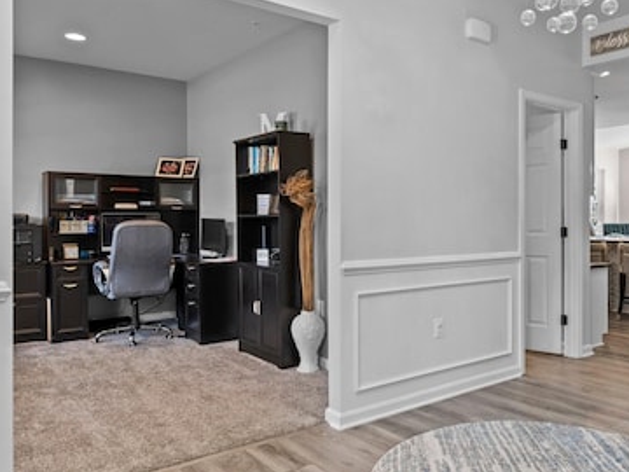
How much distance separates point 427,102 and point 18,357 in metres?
3.92

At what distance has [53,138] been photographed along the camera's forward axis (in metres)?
5.99

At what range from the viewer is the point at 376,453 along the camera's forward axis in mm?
2775

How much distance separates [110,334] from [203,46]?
9.69 ft

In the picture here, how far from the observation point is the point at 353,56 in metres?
3.18

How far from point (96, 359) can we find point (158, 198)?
2159 mm

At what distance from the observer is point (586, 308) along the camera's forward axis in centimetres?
464

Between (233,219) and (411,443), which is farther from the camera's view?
(233,219)

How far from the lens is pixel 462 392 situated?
12.0 feet

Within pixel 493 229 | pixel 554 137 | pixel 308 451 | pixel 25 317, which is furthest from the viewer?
pixel 25 317

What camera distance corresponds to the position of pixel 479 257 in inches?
149

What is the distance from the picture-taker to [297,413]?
338cm

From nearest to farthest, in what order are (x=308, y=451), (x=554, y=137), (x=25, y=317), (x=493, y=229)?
(x=308, y=451) → (x=493, y=229) → (x=554, y=137) → (x=25, y=317)

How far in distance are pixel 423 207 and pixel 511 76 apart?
4.39 feet

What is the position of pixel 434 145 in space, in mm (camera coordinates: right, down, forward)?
(782, -584, 3547)

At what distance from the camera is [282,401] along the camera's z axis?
3.62m

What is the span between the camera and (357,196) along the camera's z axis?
3.21 metres

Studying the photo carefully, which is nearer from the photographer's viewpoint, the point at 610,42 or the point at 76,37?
the point at 610,42

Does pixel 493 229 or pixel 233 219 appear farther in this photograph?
pixel 233 219

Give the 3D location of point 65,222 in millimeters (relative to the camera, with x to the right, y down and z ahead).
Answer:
(-2480, -137, 5935)

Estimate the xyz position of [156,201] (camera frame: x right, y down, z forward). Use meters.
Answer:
(-1.73, -0.38, 6.44)

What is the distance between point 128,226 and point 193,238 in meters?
1.45

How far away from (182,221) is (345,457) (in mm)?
4342
